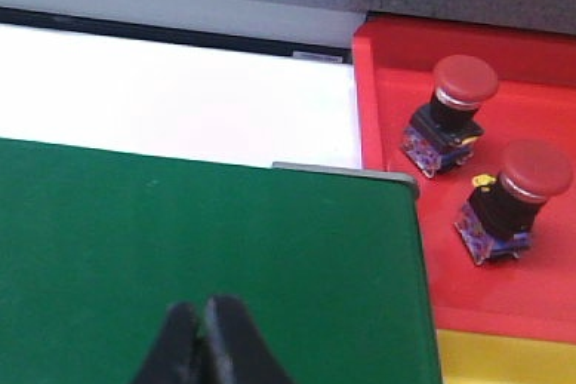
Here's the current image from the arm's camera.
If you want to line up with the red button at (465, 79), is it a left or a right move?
right
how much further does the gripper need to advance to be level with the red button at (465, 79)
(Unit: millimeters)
about 321 millimeters
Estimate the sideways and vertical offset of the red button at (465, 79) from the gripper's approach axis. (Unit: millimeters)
159 millimeters right, then 37 millimeters down
